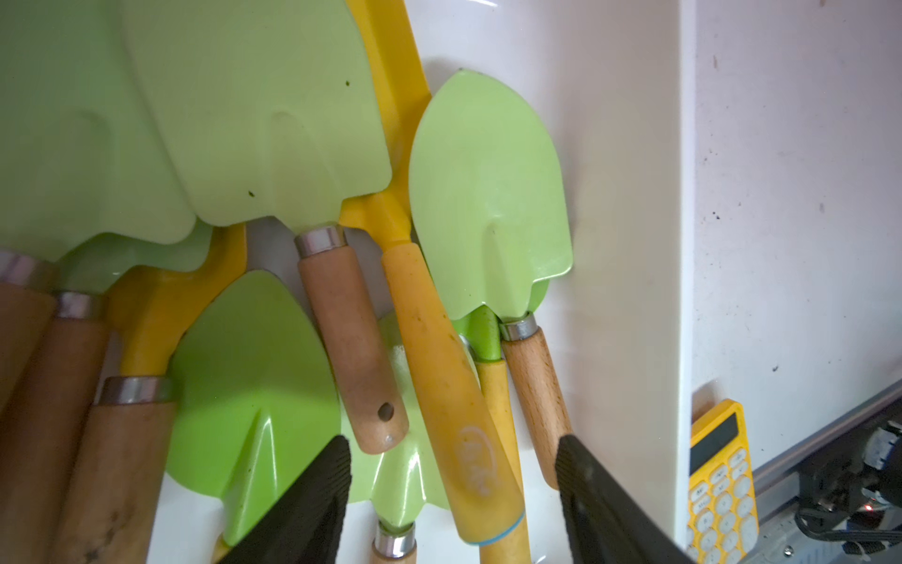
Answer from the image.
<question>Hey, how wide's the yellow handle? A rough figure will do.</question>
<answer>0.02 meters</answer>
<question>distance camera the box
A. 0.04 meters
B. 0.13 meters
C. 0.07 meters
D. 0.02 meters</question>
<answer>B</answer>
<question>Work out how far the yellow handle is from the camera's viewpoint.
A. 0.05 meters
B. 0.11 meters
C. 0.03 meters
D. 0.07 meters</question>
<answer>B</answer>
